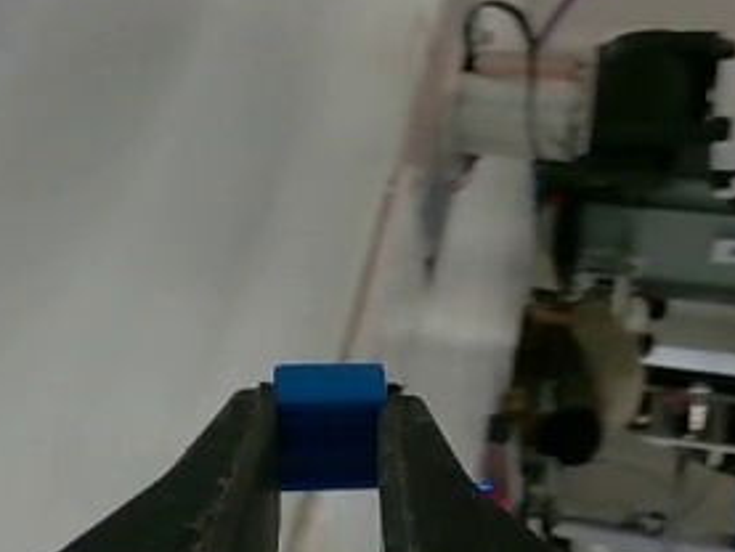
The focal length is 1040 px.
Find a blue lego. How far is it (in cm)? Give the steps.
Position in the image: (327, 404)
Edges: (331, 364), (331, 489)
Span in the image = 489 - 364 = 125 px
Real span ≈ 1.8 cm
Distance = focal length · real span / span in the image = 1040 · 1.8 / 125 = 15.0 cm
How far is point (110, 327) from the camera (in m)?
0.267
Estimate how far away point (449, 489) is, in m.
0.103
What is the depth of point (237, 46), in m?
0.328
